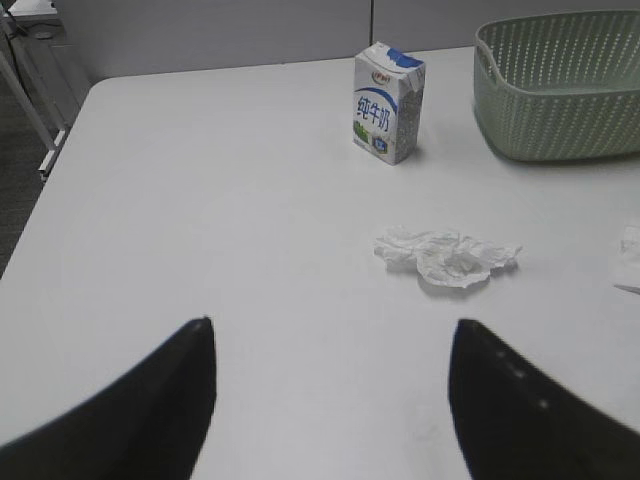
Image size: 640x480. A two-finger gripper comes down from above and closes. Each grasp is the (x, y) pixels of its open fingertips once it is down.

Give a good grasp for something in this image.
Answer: [[344, 82], [426, 99]]

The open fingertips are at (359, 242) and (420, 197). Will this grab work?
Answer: No

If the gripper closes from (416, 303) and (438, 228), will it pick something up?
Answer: Yes

